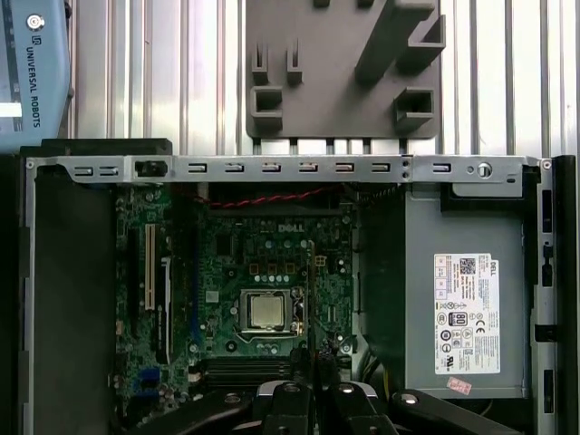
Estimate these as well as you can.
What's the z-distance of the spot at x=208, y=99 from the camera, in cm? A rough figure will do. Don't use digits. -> Thirty-eight centimetres.
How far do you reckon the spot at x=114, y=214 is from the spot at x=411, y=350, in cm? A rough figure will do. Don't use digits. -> Thirty centimetres.
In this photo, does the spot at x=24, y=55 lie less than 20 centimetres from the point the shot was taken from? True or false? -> False.
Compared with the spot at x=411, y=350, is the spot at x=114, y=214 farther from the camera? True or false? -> True.
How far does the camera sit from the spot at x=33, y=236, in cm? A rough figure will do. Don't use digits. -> Twenty-two centimetres.
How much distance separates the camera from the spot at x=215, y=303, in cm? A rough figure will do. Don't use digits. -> Thirty-seven centimetres.
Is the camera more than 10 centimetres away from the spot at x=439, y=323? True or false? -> True.
